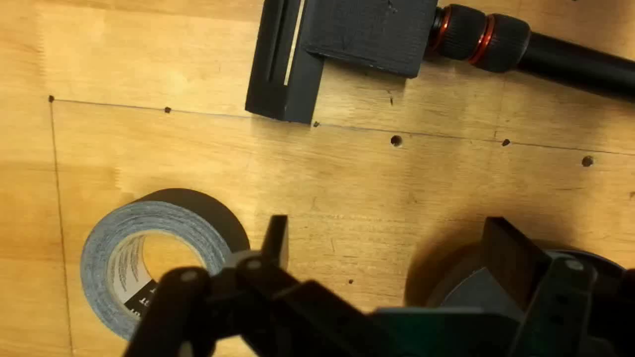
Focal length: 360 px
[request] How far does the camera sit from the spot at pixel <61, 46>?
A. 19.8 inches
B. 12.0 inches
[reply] B.
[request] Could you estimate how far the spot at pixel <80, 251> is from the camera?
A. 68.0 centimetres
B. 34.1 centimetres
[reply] B.
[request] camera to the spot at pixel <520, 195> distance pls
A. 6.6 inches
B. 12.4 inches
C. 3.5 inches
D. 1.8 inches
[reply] B.
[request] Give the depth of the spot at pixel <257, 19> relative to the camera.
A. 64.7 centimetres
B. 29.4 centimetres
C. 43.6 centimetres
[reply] B.
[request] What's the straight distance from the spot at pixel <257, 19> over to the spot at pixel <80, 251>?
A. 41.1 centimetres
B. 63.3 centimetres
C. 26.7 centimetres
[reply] C.
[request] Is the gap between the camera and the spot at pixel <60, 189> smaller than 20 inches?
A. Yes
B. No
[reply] A.
